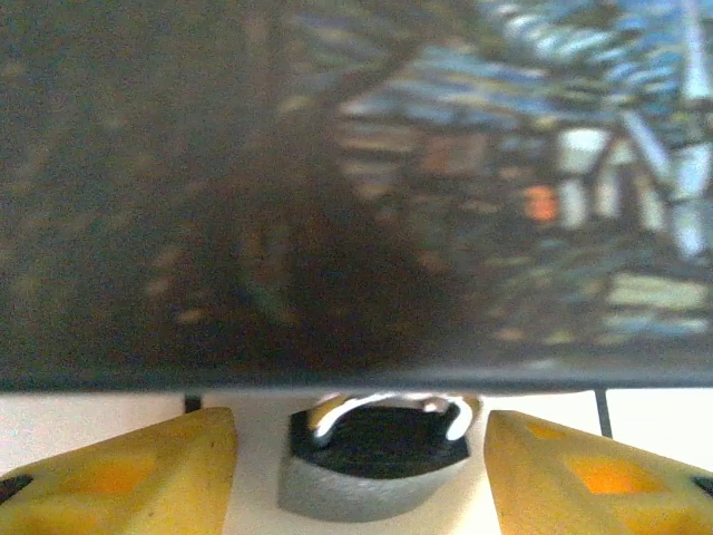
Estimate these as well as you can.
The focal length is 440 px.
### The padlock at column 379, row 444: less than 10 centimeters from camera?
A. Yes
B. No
A

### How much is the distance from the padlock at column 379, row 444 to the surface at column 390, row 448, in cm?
0.2 centimeters

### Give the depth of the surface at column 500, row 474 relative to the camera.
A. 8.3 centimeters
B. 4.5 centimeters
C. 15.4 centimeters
A

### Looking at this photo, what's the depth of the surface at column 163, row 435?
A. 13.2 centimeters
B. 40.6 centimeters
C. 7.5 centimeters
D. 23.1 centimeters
C

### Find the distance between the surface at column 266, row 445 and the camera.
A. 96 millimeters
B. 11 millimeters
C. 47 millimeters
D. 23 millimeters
A

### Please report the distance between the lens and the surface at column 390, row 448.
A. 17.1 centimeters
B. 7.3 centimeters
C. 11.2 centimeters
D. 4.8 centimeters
B

